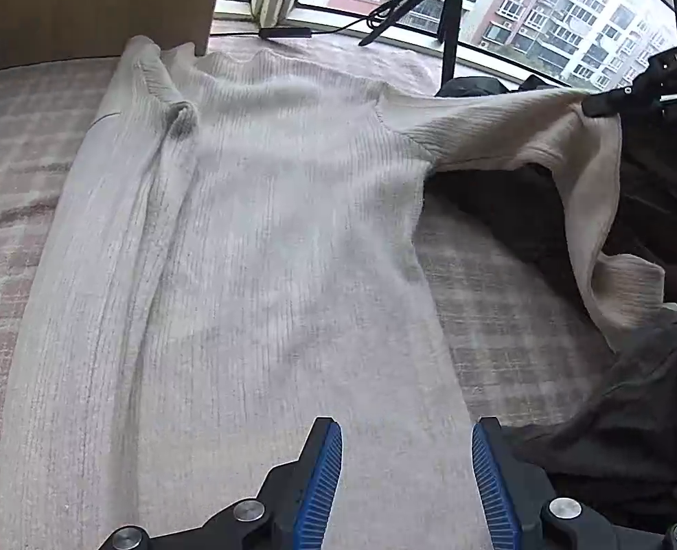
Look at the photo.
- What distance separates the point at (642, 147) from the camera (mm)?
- About 283 mm.
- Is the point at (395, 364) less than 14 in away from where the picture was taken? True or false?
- True.
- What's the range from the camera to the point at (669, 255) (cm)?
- About 28.6 cm.
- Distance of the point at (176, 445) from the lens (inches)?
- About 7.5 in.
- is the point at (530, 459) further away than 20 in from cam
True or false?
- False.
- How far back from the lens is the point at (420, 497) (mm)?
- About 207 mm.
